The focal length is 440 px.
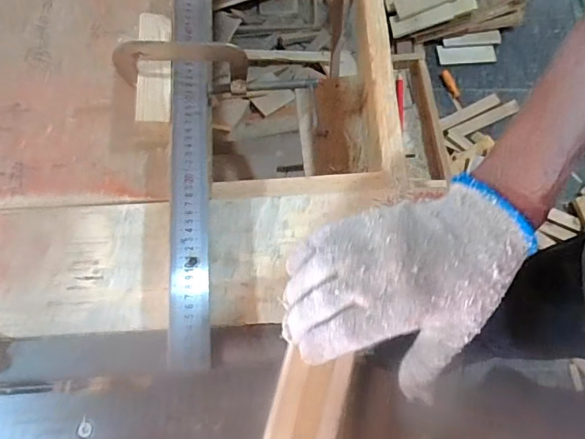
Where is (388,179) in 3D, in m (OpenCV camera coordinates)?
(0.117, -0.048, 0.536)

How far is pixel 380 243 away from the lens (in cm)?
29.3

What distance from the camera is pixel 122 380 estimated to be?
46.2 cm

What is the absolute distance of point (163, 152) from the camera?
21.82 inches

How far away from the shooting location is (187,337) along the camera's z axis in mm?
432

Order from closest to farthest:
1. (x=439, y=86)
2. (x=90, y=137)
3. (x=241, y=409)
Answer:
(x=241, y=409) < (x=90, y=137) < (x=439, y=86)

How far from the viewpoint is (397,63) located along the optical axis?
0.740m

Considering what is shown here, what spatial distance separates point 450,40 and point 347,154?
104.3 cm

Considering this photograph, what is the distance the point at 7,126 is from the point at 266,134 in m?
0.892

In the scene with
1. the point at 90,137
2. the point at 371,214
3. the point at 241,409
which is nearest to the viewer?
the point at 371,214

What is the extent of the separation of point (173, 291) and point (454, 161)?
1.079m

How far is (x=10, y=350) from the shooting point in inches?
18.62

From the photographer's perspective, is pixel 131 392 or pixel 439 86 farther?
pixel 439 86

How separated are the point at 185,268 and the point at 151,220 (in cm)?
9.9

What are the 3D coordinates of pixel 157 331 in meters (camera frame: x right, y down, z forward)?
(-0.146, 0.121, 0.478)

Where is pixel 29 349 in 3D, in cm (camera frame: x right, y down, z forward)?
(-28.1, 13.9, 47.4)

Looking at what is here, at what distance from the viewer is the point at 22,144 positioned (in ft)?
1.807

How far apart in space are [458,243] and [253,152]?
1064 mm

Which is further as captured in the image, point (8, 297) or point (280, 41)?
point (280, 41)

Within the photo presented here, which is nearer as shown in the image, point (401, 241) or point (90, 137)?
point (401, 241)

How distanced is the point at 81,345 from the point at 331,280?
1.053 ft

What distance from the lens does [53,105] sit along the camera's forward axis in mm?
574

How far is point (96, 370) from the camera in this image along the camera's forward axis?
1.526ft
